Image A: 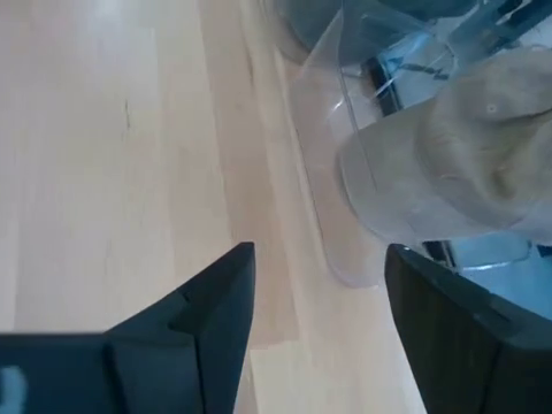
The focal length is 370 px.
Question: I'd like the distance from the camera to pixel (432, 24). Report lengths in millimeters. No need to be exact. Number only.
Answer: 403

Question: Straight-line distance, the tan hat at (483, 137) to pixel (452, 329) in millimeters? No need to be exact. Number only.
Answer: 304

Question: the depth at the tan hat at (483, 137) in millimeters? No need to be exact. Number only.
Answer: 324

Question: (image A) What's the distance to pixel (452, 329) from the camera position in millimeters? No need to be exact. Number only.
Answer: 73

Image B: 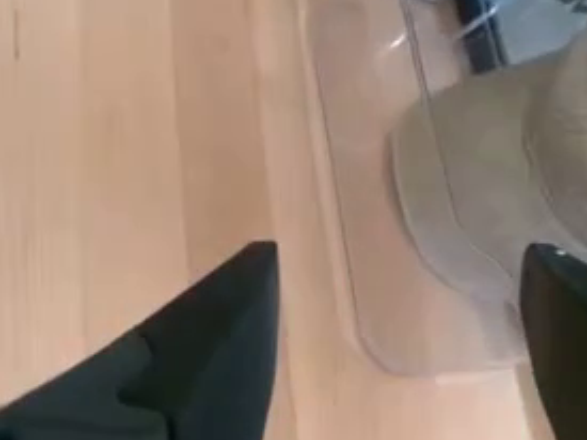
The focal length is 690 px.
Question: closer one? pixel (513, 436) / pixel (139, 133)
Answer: pixel (139, 133)

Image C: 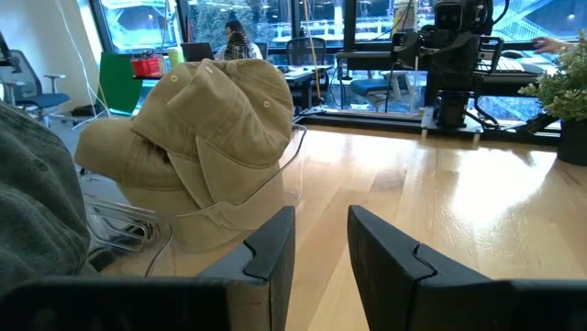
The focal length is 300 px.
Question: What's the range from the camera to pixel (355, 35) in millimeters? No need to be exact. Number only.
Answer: 1154

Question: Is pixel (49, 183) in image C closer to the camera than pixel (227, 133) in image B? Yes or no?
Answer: Yes

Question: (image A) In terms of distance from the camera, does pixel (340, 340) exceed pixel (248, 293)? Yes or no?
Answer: Yes

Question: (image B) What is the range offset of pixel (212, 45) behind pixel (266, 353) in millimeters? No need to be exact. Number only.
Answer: 268

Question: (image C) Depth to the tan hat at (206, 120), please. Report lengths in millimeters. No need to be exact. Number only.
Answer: 299

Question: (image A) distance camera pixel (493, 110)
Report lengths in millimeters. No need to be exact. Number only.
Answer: 323

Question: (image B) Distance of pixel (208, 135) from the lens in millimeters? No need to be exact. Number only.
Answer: 341

